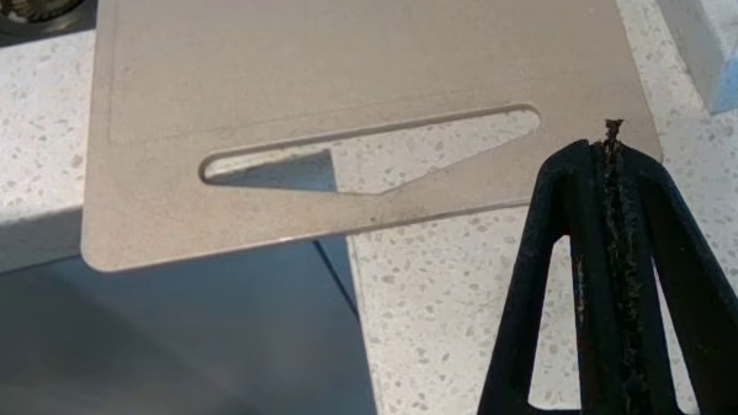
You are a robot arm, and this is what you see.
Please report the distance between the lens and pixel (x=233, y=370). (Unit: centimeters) 58 cm
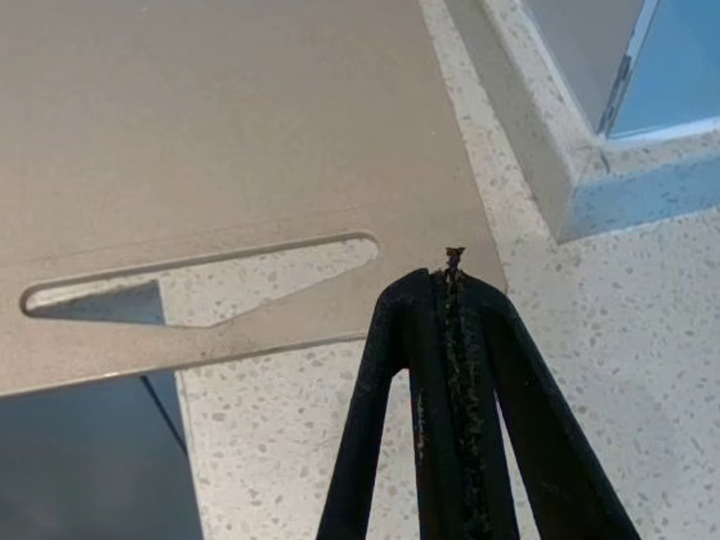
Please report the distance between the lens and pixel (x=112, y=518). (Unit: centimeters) 59 cm
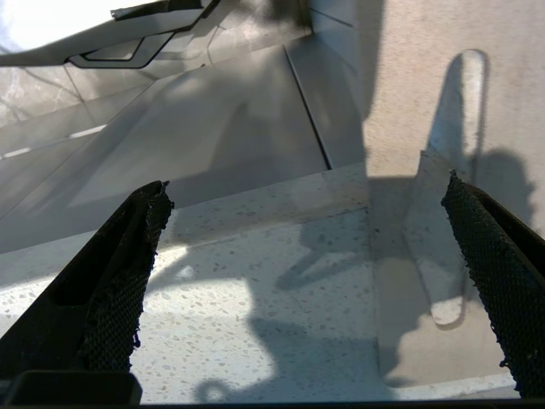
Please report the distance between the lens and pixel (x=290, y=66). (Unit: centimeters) 60 cm
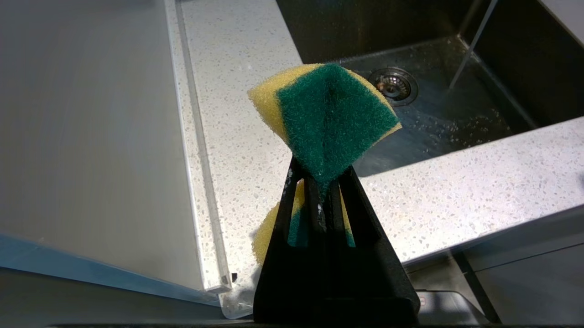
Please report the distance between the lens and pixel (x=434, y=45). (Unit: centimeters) 75 cm
